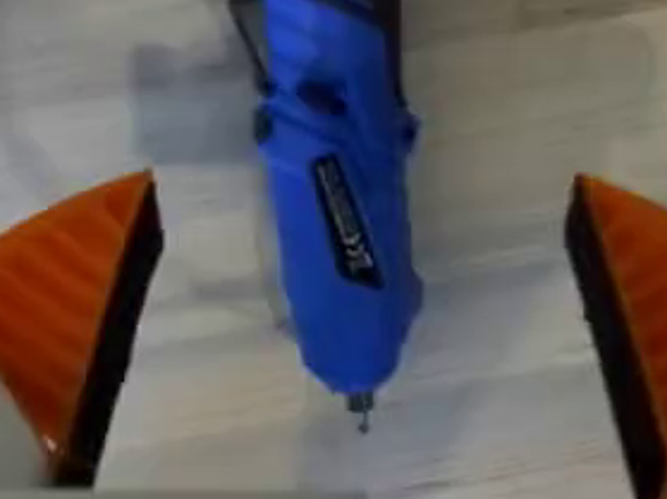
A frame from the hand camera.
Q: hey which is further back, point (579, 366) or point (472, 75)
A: point (579, 366)
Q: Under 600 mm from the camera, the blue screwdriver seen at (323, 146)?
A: yes
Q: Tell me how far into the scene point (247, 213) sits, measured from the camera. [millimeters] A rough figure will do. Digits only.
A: 330
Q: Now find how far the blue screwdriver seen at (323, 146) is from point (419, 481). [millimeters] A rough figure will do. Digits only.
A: 175
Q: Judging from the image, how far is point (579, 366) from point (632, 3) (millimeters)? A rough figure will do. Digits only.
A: 153
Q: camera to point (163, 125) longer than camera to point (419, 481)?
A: no
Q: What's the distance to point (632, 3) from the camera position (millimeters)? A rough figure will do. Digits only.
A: 318
